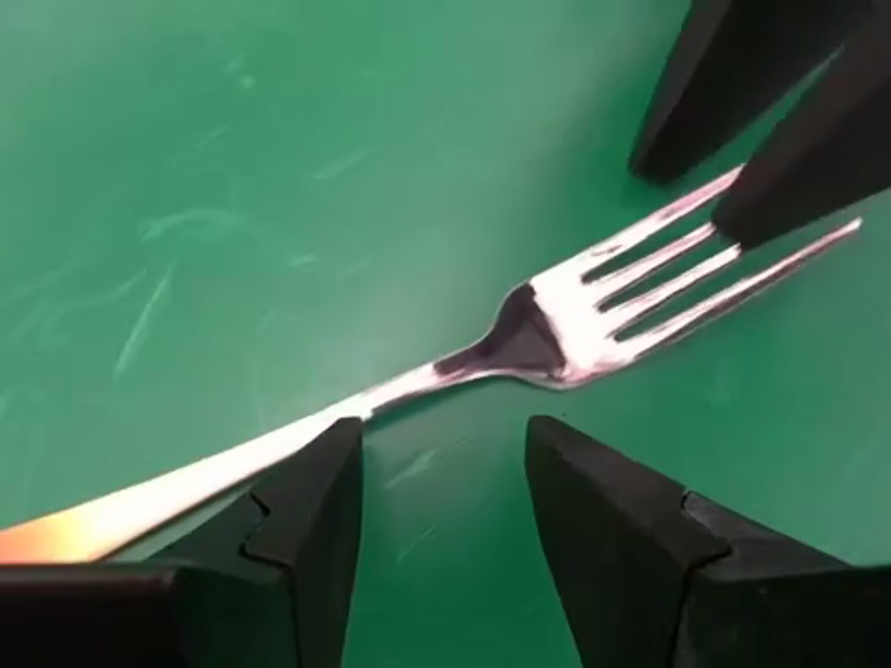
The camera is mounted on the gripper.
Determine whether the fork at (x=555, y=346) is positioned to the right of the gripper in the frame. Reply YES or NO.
YES
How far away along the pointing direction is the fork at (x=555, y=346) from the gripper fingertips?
0.8 in
